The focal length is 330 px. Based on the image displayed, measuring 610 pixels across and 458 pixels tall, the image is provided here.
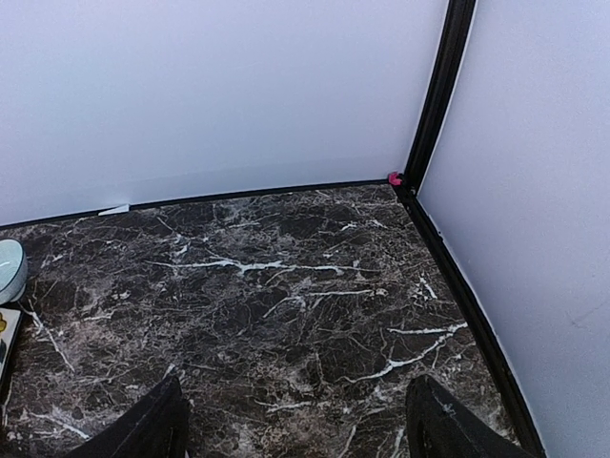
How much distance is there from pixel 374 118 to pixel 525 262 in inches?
13.17

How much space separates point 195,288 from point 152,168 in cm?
22.7

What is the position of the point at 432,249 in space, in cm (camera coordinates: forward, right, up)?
(48.6, 21.5, -3.1)

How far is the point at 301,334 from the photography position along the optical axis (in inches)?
14.92

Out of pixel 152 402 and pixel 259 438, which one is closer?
pixel 152 402

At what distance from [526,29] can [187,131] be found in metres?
0.51

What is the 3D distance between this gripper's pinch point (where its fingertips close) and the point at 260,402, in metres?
0.26

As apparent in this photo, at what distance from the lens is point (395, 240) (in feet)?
1.61

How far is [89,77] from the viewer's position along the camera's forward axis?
368mm

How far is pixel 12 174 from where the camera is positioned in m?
0.42

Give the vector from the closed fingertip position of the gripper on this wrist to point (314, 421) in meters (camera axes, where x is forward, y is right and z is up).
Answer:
(0.213, 0.019, -0.151)

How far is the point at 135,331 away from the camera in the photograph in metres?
0.36

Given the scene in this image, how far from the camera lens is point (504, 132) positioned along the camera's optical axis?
382 millimetres

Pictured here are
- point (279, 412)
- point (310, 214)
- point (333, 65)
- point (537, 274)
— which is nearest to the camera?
point (279, 412)

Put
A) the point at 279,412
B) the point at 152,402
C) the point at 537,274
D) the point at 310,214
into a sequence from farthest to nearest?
the point at 310,214, the point at 537,274, the point at 279,412, the point at 152,402

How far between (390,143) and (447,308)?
31.3 cm

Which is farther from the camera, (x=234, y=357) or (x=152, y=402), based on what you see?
(x=234, y=357)

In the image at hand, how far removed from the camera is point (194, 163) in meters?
0.52

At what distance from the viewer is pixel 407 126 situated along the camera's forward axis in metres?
0.55

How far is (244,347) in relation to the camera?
362mm

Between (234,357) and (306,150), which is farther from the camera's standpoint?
(306,150)

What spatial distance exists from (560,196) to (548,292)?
0.12 m

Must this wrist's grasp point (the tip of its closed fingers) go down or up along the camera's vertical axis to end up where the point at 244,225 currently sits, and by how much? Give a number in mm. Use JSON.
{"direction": "up", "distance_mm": 58}

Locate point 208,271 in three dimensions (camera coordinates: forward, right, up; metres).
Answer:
(0.435, -0.121, -0.057)

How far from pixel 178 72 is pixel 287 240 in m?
0.29

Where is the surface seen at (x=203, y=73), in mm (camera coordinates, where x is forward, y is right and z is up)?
(415, -131, 220)

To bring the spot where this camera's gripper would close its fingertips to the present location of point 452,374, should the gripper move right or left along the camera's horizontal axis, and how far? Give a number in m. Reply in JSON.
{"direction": "right", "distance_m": 0.190}
